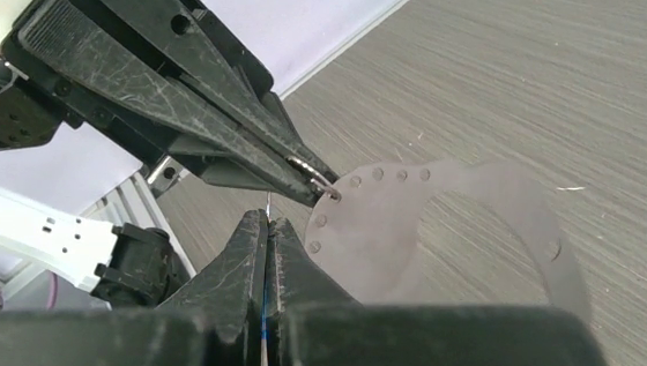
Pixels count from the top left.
The spot at (238,254) is how far from the camera? Don't use digits. Answer: eleven centimetres
Which is nearest the camera out of the spot at (545,152) and the spot at (364,107)? Answer: the spot at (545,152)
From where this photo was taken, how far away is the spot at (536,118)? Don't use digits. Answer: sixty-one centimetres
Please estimate how far the spot at (545,152) lies from the spot at (134,258). Don't use digits. Answer: forty-six centimetres
Which is closer to the camera if you compare the spot at (577,50) and the spot at (134,258)? Answer: the spot at (134,258)
